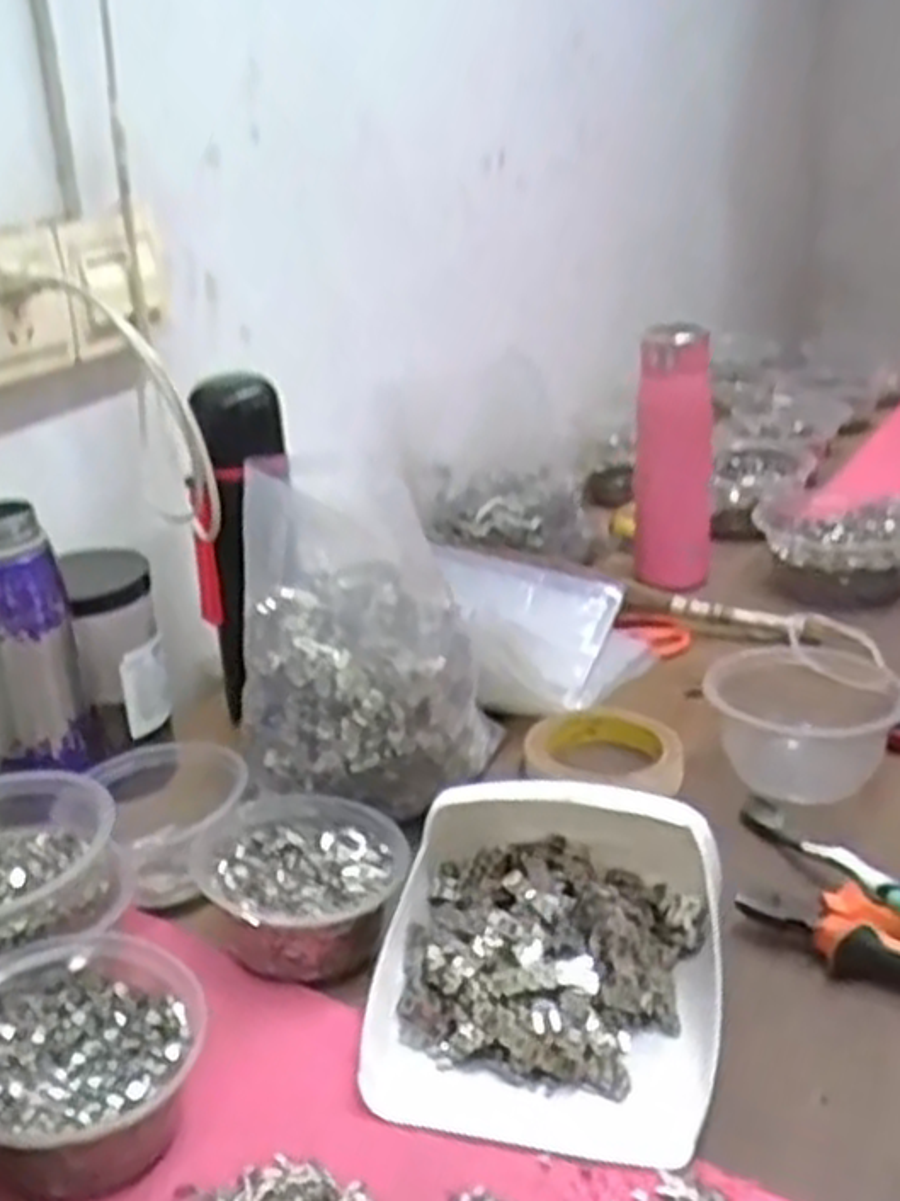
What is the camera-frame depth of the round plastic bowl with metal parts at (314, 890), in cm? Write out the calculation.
Edge pixels: (191, 869), (409, 869)
Actual span across the line of sight ~ 11.7 cm
Apparent span = 409 - 191 = 218 px
Focal length ~ 1190 px
Distance from the camera = focal length * actual span / apparent span = 1190 * 11.7 / 218 = 63.9 cm
